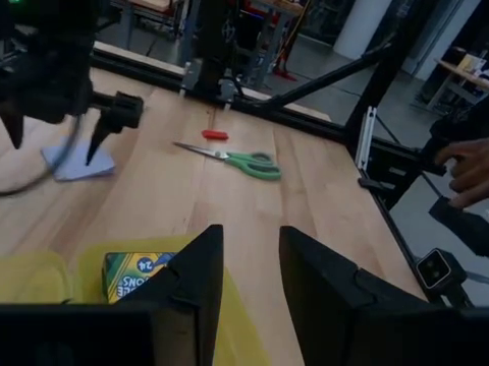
[INFO] sideways alignment to the yellow-green crayon box near (x=128, y=267): 3.8 inches to the left
[INFO] the yellow-green crayon box near (x=128, y=267) above/below tool axis (wrist cam): 4.5 inches down
[INFO] the yellow-green crayon box near (x=128, y=267) ahead of fingertips along the tool axis: 6.2 inches
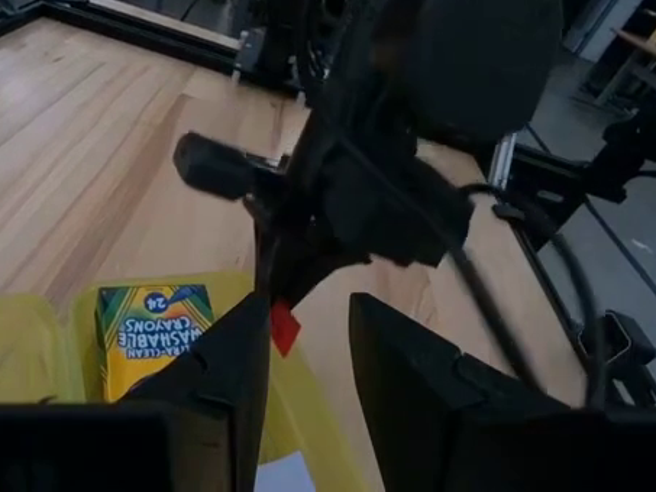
[INFO] sideways alignment to the yellow-green crayon box near (x=151, y=317): 3.4 inches to the left
[INFO] the yellow-green crayon box near (x=151, y=317) ahead of fingertips along the tool axis: 6.4 inches
